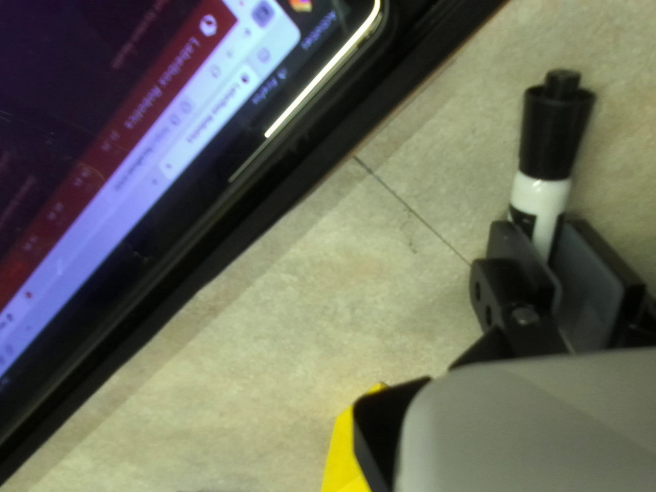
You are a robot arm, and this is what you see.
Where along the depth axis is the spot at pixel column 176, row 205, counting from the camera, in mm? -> 138 mm.
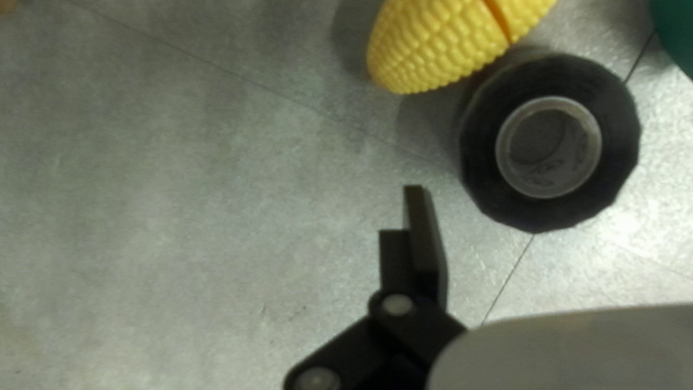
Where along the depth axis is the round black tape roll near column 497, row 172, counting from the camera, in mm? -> 160 mm.
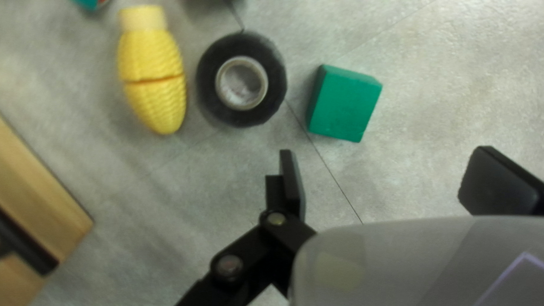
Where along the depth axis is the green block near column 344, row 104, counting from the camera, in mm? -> 188 mm.
